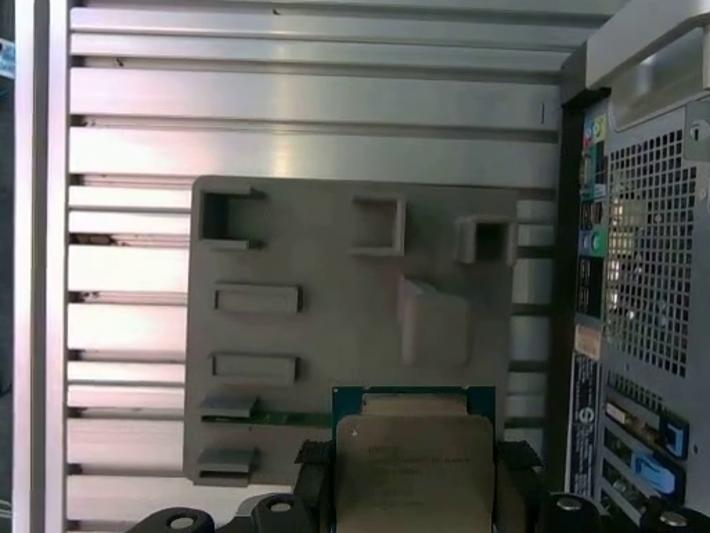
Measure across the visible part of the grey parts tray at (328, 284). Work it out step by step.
Physical size ≈ 21.5 cm
Edge pixels: (188, 329), (508, 341)
Size in the image = √((508 − 188)² + (341 − 329)²) = 320 px
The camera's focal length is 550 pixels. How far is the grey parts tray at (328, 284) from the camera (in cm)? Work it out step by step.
Distance from the camera = focal length × physical size ÷ size in the image = 550 × 21.5 ÷ 320 = 37.0 cm
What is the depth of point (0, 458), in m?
1.189
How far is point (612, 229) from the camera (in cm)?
31.3
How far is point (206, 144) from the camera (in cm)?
36.7
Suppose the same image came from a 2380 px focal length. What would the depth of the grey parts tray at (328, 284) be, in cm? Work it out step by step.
Distance from the camera = focal length × physical size ÷ size in the image = 2380 × 21.5 ÷ 320 = 159.9 cm
